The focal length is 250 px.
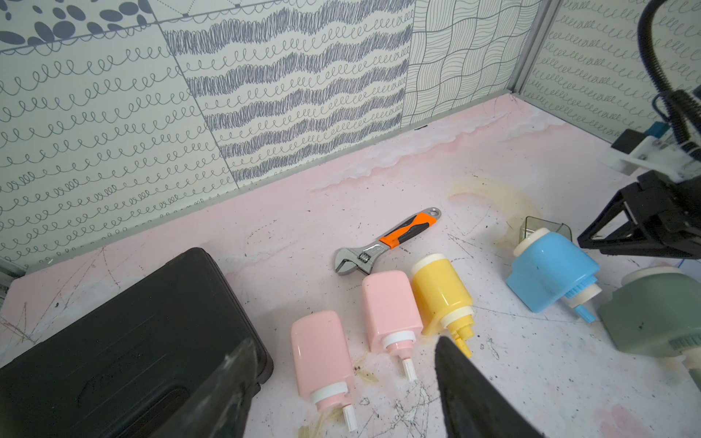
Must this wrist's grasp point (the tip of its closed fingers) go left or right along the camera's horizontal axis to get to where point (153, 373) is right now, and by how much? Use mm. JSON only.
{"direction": "left", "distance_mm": 191}

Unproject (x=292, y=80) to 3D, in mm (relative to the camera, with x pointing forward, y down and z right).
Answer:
(438, -219, -95)

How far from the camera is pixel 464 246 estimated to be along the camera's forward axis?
38.7 centimetres

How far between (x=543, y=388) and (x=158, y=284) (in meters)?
0.462

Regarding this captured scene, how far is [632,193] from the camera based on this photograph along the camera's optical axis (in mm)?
278

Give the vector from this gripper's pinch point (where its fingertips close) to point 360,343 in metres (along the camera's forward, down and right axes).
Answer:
(0.216, 0.105, 0.018)

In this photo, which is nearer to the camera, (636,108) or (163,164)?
(163,164)

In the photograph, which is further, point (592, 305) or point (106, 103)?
point (106, 103)

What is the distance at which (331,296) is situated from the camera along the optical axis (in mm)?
350

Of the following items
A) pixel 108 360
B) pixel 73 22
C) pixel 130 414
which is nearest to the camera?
pixel 130 414

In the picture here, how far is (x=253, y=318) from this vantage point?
338mm

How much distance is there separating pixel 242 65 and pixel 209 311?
34.2cm

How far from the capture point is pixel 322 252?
39.5 centimetres

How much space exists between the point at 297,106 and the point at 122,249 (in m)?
0.387

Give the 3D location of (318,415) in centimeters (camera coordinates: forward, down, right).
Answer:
(26.8, 20.8, -3.0)

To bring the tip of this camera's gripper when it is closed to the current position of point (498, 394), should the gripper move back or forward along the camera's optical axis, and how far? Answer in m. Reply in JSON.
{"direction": "back", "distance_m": 0.028}

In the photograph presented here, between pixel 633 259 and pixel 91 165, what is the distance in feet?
2.710

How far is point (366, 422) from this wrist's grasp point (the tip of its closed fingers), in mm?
232

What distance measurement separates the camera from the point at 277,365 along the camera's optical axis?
30.0 centimetres

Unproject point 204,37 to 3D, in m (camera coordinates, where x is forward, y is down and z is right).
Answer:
(0.347, -0.232, -0.200)

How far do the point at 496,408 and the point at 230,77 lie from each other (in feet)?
1.539

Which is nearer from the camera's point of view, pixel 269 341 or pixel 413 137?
pixel 269 341

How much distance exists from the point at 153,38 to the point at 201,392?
1.399ft

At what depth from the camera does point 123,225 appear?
18.19 inches

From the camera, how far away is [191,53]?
0.352m

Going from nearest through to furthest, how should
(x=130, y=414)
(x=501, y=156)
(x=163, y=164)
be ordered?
(x=130, y=414) → (x=163, y=164) → (x=501, y=156)

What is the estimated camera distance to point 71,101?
32.8 cm
